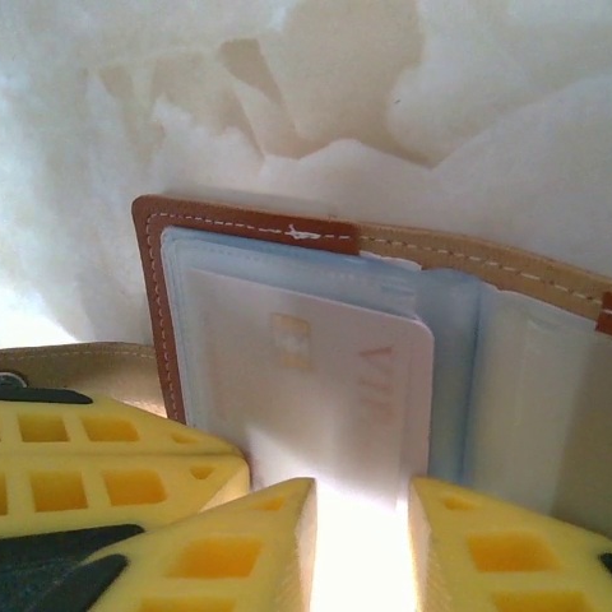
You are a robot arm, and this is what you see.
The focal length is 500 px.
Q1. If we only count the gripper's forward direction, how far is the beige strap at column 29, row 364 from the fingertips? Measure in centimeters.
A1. About 4.4 centimeters along the axis.

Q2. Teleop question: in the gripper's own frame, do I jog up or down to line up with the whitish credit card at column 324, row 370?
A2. Move up.

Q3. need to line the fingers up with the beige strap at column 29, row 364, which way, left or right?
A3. Left.

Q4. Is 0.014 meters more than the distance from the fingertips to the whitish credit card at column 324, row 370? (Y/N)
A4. N

